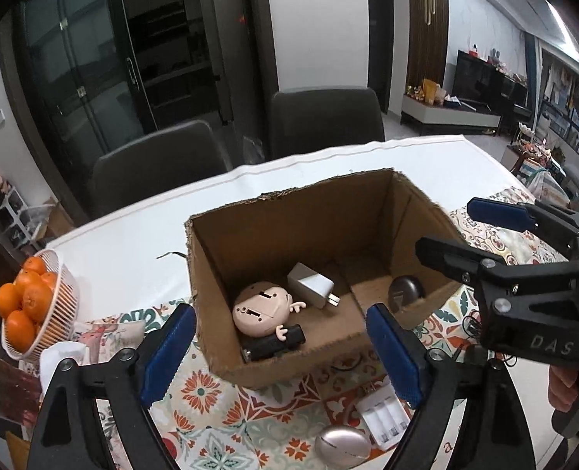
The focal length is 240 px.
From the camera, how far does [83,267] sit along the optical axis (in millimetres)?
365

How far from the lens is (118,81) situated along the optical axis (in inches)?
32.65

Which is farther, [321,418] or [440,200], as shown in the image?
[440,200]

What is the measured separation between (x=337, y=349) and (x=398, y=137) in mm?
2522

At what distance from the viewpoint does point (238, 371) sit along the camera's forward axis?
0.125 m

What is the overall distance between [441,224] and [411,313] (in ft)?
0.317

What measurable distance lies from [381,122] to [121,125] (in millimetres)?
1340

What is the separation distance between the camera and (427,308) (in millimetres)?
173

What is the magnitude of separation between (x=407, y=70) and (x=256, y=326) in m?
2.858

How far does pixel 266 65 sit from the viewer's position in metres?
1.021

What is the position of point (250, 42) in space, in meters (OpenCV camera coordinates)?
(-0.204, -1.092, 1.010)

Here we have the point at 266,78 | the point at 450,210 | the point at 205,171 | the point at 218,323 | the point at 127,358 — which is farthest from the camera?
the point at 266,78

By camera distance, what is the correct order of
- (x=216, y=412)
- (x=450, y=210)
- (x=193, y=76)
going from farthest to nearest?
(x=193, y=76)
(x=450, y=210)
(x=216, y=412)

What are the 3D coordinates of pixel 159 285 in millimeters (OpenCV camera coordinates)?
(-206, 79, 334)

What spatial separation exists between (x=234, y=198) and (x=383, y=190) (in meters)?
0.296

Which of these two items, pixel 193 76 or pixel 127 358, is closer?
pixel 127 358

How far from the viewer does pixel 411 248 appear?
256mm

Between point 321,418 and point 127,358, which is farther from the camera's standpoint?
point 321,418

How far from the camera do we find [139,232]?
0.417 meters

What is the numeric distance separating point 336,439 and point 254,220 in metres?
0.242

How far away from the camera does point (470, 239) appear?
14.02 inches

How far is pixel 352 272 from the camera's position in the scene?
319 millimetres

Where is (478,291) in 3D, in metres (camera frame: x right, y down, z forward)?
(0.078, 0.022, 0.073)
